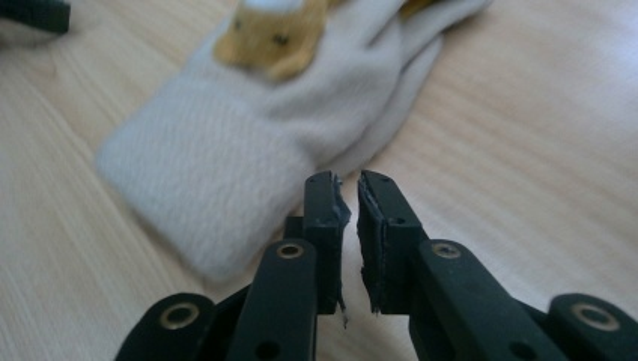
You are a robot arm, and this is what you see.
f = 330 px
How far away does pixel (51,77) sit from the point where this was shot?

~20.4 cm

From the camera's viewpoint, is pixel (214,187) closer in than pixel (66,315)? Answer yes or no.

yes

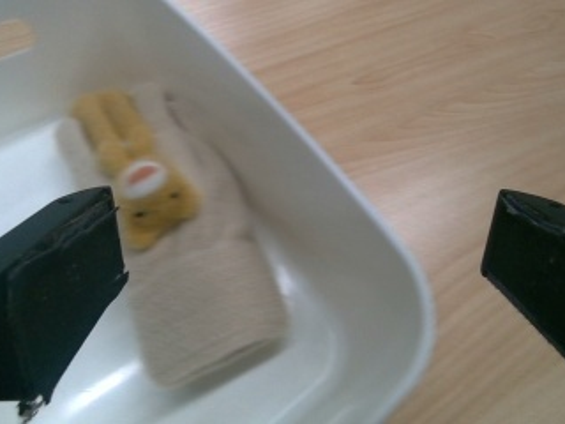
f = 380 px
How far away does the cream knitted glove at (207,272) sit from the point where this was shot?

~18.2 cm

